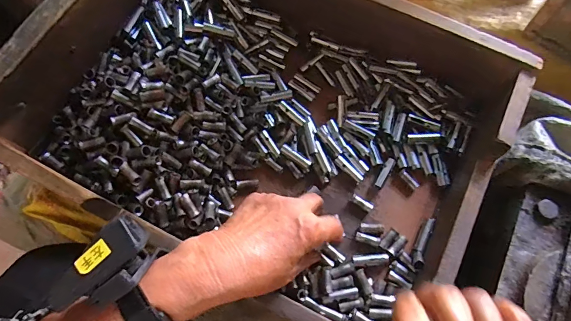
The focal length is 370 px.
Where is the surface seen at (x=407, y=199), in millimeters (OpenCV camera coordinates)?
(137, 43, 409)

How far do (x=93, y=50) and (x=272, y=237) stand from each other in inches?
12.33

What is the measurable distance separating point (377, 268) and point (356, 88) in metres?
0.21

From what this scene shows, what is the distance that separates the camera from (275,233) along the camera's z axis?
29.0 centimetres

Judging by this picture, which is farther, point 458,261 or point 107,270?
point 458,261

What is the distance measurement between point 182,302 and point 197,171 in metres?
0.15

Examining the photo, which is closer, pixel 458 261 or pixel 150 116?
pixel 458 261

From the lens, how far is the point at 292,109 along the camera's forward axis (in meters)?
0.42

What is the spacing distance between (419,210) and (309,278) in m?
0.15

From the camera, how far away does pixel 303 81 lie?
0.44m

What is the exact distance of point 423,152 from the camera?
414 mm

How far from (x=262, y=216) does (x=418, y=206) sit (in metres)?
0.20

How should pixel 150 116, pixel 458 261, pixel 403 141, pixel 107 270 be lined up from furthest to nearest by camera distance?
pixel 403 141
pixel 150 116
pixel 458 261
pixel 107 270

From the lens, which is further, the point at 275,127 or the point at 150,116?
the point at 275,127

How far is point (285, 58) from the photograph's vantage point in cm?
45.2

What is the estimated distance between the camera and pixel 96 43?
0.42 meters

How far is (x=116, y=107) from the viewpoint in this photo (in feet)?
1.24

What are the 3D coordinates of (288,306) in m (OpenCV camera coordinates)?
(0.002, 0.126, 0.317)

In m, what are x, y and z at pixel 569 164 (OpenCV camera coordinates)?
(0.283, 0.004, 0.365)

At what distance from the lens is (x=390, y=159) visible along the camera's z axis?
411 millimetres

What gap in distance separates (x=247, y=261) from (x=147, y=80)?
0.751ft

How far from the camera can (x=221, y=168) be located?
396 mm

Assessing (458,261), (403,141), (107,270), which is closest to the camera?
(107,270)
